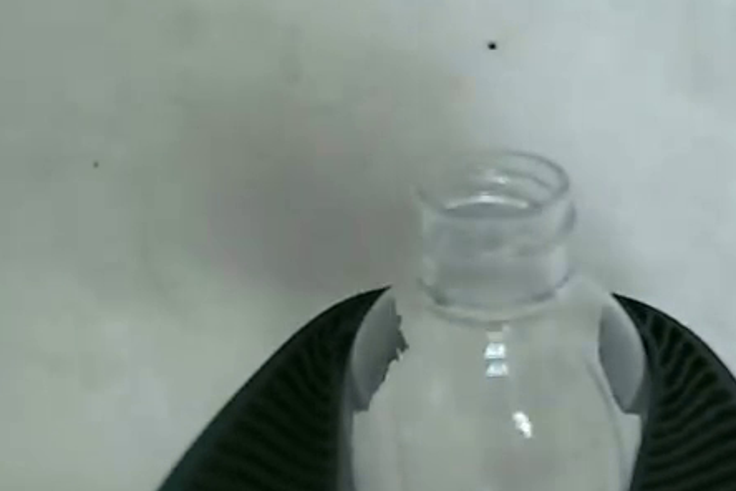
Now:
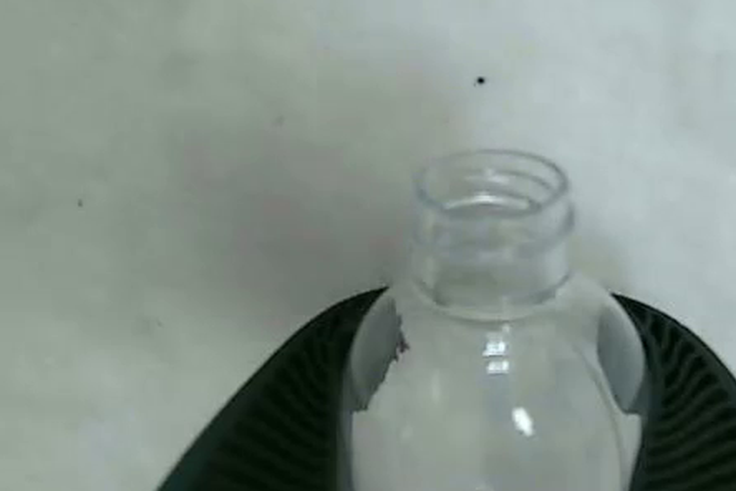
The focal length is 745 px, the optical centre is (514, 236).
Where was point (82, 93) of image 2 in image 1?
[90, 55]
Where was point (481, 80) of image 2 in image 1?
[492, 46]
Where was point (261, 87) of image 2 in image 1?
[268, 48]
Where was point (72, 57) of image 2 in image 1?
[80, 18]
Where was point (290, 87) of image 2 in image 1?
[297, 48]
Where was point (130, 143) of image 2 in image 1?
[139, 105]
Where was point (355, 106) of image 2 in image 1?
[362, 68]
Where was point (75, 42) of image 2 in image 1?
[83, 3]
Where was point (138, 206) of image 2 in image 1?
[148, 169]
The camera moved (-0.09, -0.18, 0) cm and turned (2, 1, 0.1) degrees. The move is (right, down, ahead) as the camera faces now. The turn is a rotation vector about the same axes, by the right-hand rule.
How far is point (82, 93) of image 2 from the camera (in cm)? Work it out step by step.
Same point in image 1: (90, 55)
Lens distortion: small
Without the rotation = (90, 55) rotated by (-2, -1, -0.1) degrees = (76, 81)
Disparity in y = 81 − 93 = -12 px
Pixels from centre = 81 − 236 = -155 px
Depth = (focal length × move down − pixels from centre × move ahead) ÷ disparity = (745 × (-0.18) − (-155) × 0) ÷ (-12) = (-134.1 − 0) ÷ (-12) = -134.1 ÷ (-12) = 11.2 cm
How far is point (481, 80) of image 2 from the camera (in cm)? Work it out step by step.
Same point in image 1: (492, 46)
Lens distortion: small
Without the rotation = (492, 46) rotated by (-2, -1, -0.1) degrees = (479, 73)
Disparity in y = 73 − 80 = -7 px, too small to triangulate
Estimated depth ≈ 11.0 cm
